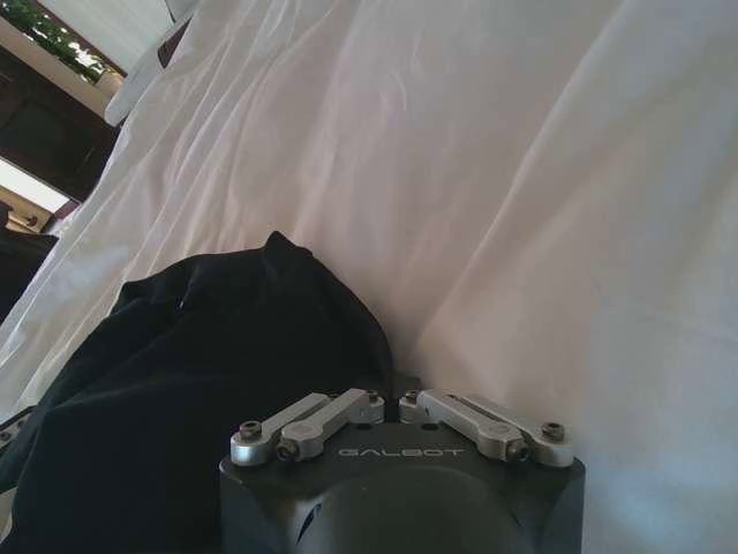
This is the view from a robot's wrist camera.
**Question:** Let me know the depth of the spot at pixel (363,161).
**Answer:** 0.271 m

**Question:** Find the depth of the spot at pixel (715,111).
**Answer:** 0.155 m

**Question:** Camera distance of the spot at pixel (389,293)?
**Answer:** 0.212 m

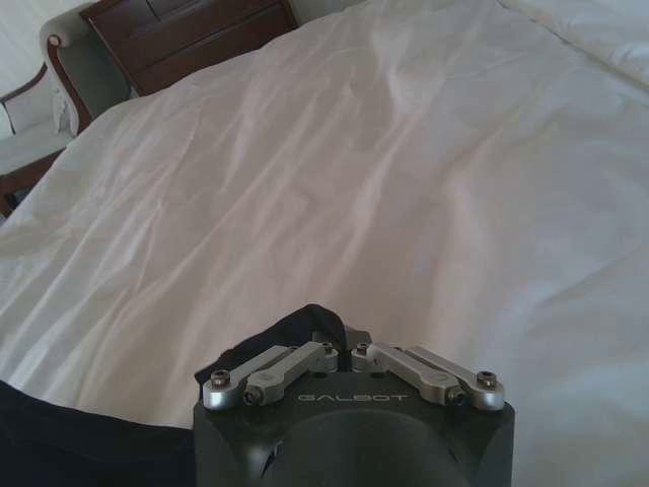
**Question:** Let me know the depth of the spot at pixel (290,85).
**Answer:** 0.764 m

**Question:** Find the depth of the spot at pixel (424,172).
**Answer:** 0.419 m

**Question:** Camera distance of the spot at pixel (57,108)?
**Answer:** 2.501 m

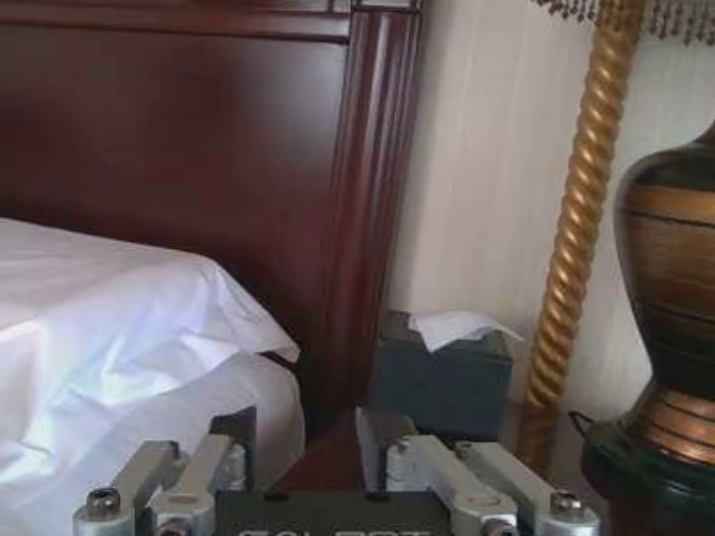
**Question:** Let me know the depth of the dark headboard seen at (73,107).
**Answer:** 0.966 m

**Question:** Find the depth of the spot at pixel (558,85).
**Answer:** 0.897 m

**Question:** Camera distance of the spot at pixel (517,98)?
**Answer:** 0.914 m

